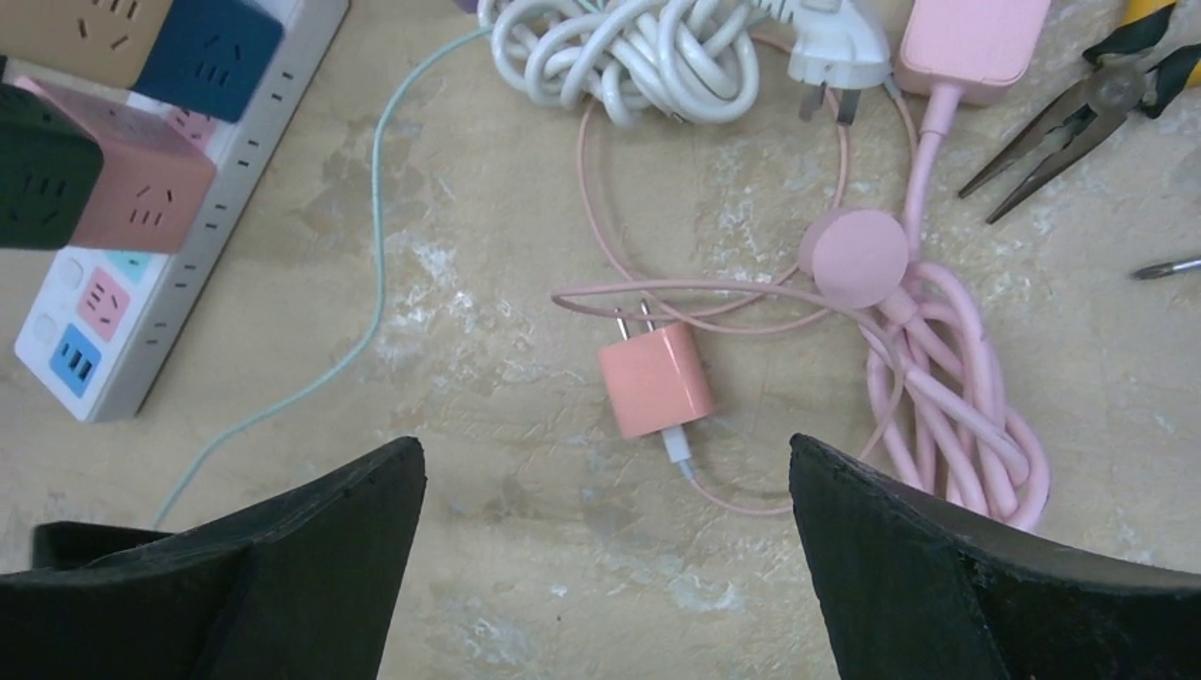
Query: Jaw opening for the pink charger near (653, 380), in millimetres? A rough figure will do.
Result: ~42 mm
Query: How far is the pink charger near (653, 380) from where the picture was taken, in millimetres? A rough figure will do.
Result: ~266 mm
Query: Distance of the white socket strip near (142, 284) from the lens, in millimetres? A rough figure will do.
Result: ~348 mm
